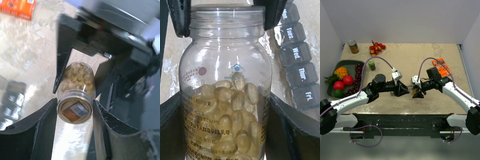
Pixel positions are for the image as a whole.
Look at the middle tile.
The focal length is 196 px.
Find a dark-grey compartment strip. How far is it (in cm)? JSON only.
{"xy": [298, 62], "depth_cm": 25.5}
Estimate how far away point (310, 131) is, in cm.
6.9
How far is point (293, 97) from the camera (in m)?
0.249
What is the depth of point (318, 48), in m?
0.280
